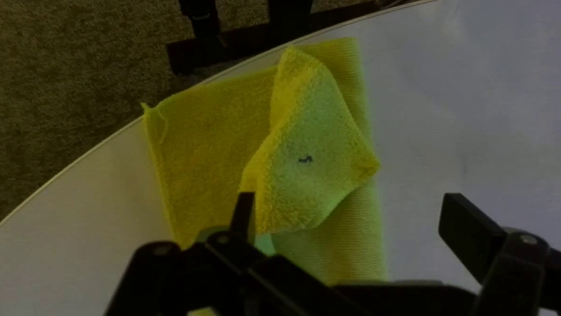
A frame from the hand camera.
| the desk at x=453, y=101 distance from lens | 245 mm. |
| the point at x=72, y=64 or the point at x=411, y=122 farther away | The point at x=72, y=64. |
| viewer distance to the point at x=157, y=156 | 249 mm. |
| the point at x=133, y=197 vs the point at x=216, y=70 farther | The point at x=216, y=70. |
| depth reading for the point at x=358, y=93 | 245 mm. |
